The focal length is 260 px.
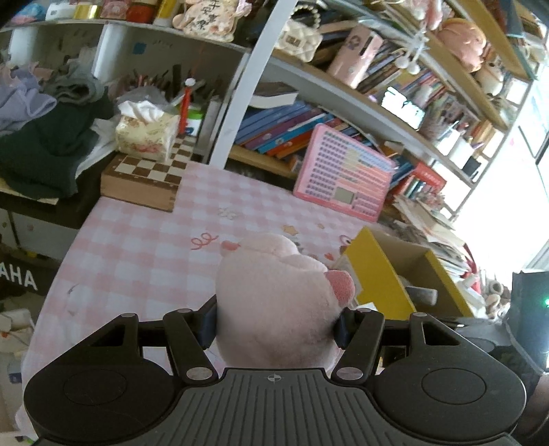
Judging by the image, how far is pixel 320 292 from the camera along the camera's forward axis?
4.31 inches

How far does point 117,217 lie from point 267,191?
37.6 centimetres

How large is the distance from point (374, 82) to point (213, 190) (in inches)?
21.65

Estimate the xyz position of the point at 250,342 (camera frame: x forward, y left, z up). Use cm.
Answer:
(10.7, 1.1, -4.7)

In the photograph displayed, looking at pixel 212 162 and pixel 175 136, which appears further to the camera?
pixel 212 162

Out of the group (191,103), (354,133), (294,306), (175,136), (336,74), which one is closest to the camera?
(294,306)

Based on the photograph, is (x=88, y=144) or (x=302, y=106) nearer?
(x=88, y=144)

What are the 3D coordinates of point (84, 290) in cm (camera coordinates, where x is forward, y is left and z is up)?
(25.0, 24.0, -6.7)

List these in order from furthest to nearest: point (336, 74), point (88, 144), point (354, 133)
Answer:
point (354, 133)
point (336, 74)
point (88, 144)

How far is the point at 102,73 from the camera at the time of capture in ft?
1.599

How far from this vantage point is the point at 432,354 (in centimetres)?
6.1

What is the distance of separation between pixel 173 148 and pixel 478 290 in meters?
1.628

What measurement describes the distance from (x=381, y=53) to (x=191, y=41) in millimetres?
588

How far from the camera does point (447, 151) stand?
0.691 m

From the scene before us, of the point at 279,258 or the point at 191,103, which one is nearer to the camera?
the point at 279,258

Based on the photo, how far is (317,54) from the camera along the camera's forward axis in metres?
0.533

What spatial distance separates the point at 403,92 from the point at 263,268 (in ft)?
2.599

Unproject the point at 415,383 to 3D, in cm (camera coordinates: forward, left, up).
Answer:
(5.1, -3.6, -3.8)

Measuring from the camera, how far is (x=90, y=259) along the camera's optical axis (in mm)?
285

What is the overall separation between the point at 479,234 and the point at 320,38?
1.770 m

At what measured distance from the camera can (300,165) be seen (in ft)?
2.283

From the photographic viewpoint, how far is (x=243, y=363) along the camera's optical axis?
0.109m

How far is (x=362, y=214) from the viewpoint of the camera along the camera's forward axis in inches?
30.52
